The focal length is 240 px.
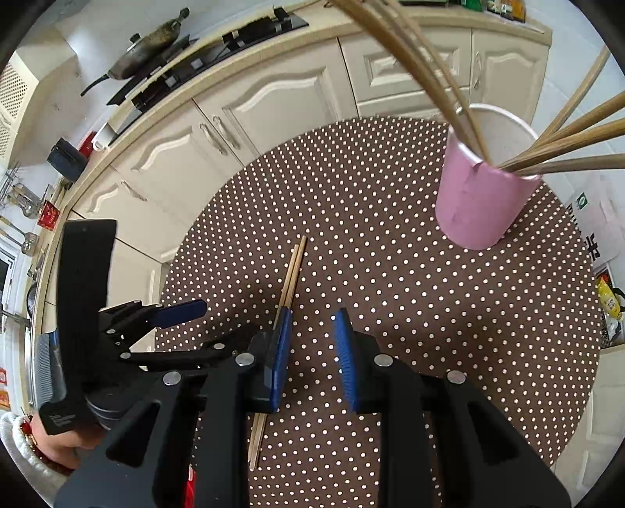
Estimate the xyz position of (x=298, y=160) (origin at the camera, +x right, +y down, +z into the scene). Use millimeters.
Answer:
(-18, -123, 298)

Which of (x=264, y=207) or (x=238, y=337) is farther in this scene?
(x=264, y=207)

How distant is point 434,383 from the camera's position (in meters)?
0.065

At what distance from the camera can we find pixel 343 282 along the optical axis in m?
0.217

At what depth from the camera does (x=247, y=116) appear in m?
0.564

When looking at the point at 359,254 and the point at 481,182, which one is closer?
the point at 481,182

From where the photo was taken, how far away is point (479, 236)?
0.168 meters

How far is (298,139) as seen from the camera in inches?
12.53

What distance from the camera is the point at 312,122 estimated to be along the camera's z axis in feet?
2.033

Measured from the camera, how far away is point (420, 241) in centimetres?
20.9

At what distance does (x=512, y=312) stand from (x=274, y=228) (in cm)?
25.8

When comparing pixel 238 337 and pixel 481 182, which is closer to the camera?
pixel 481 182

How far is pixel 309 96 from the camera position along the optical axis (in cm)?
53.9

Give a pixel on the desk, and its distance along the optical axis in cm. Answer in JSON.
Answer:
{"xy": [430, 313], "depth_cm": 18.1}

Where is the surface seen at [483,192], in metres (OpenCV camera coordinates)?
(0.114, -0.041, 0.126)

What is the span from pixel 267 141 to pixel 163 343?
0.610 metres

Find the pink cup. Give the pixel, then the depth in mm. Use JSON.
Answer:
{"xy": [481, 199], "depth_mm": 134}

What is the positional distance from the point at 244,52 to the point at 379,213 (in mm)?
533

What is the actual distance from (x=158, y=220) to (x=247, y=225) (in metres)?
0.832
